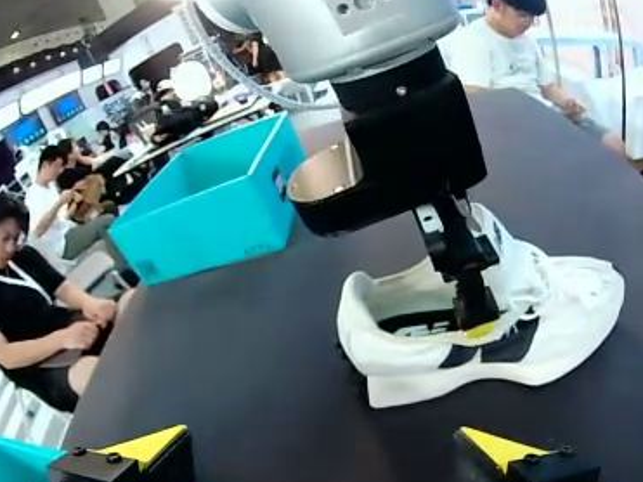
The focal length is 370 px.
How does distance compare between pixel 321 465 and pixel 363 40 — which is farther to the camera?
pixel 321 465

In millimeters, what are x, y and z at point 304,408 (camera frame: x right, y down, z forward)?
(-18, 166, 339)

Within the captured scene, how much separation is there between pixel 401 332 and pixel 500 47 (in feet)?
4.71

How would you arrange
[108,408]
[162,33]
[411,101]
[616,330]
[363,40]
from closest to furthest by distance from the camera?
1. [363,40]
2. [411,101]
3. [616,330]
4. [108,408]
5. [162,33]

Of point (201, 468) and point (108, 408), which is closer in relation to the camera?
point (201, 468)

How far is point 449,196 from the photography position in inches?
7.64

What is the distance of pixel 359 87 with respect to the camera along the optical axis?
166 mm

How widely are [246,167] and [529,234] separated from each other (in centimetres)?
67.6

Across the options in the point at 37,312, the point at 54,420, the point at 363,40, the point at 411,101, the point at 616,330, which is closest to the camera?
the point at 363,40

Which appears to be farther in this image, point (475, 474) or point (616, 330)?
point (616, 330)

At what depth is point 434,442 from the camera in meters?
0.27

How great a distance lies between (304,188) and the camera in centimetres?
21.8

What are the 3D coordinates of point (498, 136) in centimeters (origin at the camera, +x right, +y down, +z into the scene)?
(37.4, -23.6, 70.3)

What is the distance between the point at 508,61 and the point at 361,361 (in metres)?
1.48

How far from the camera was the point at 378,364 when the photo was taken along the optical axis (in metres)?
0.28

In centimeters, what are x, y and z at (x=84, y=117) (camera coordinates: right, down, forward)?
(-431.7, -245.4, 547.8)

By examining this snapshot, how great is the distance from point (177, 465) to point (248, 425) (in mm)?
285

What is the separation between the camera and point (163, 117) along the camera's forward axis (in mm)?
2245

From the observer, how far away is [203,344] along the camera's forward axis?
1.528 ft

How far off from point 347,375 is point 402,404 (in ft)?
0.24

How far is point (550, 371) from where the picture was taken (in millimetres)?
262

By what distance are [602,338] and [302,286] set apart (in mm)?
375

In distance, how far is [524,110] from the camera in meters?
0.80
